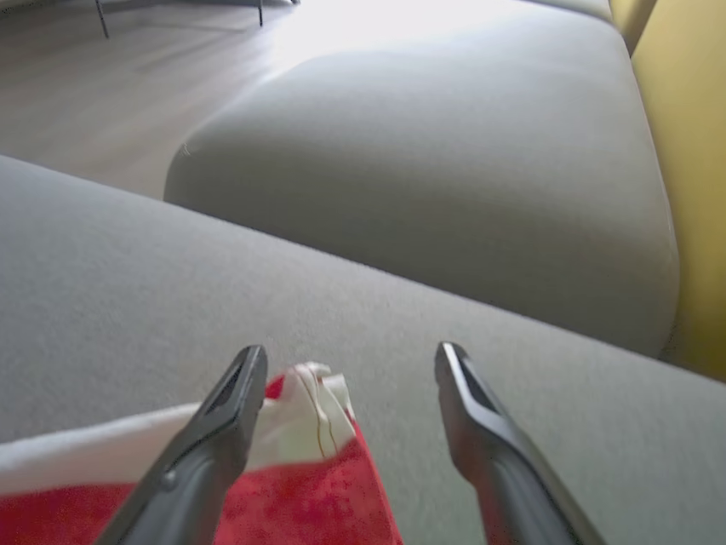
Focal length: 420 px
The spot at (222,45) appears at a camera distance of 196 cm.
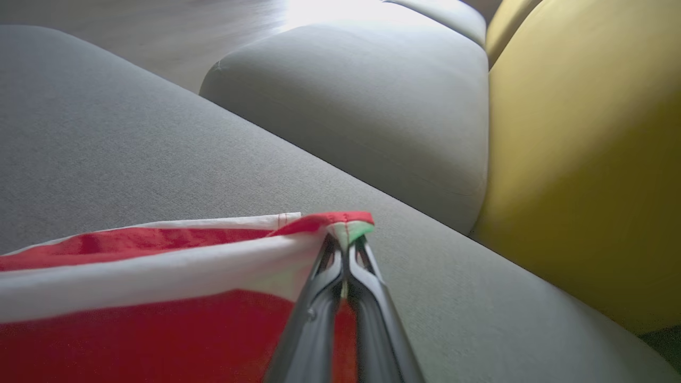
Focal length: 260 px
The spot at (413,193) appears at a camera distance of 42 cm.
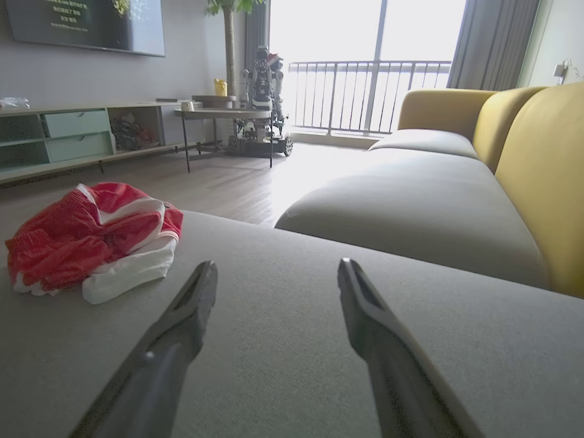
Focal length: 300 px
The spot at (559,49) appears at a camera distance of 197 cm.
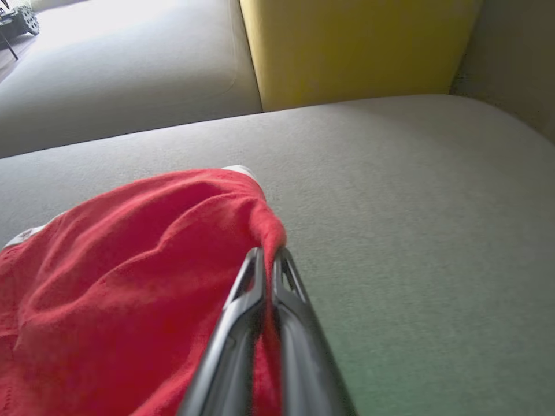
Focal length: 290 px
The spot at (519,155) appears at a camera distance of 28 cm.
